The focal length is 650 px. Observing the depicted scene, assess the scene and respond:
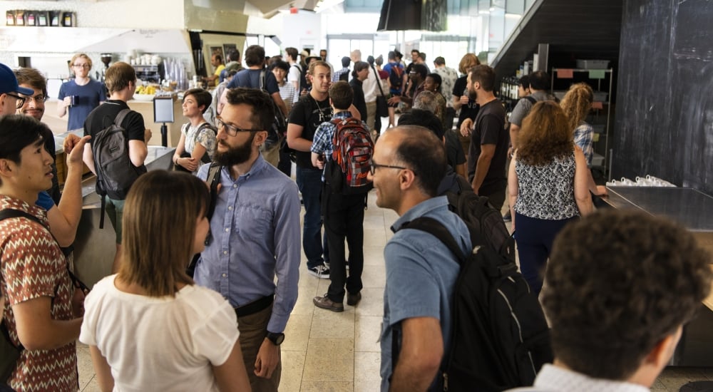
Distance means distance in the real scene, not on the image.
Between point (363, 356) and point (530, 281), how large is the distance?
45.9 inches

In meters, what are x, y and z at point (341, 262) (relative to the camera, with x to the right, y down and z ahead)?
(-0.11, 0.50, 4.85)

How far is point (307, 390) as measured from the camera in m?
3.78

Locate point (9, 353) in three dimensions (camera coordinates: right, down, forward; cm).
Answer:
(-112, 51, 209)

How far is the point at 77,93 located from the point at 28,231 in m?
6.14

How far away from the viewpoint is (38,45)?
44.2 feet

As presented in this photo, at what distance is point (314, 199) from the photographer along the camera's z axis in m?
5.44

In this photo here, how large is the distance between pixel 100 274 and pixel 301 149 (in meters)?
1.80

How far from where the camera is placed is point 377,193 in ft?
7.28

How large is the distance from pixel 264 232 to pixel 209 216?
9.3 inches

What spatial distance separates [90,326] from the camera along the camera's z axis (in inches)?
69.1

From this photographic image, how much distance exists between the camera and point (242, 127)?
259 cm

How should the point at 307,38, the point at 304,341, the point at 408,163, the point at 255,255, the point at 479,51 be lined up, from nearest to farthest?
the point at 408,163 < the point at 255,255 < the point at 304,341 < the point at 479,51 < the point at 307,38

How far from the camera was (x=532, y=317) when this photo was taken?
5.91ft

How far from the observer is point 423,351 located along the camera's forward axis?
1.77m

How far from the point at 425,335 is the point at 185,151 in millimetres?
4111

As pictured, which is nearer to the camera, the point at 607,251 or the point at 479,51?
the point at 607,251

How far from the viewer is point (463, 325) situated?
1812mm

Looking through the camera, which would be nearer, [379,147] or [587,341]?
[587,341]

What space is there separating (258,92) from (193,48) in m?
12.1

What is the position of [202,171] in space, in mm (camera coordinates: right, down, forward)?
(-670, -107, 2820)

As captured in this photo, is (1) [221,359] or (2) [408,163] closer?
(1) [221,359]

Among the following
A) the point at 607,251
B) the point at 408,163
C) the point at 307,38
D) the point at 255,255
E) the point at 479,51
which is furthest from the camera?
the point at 307,38
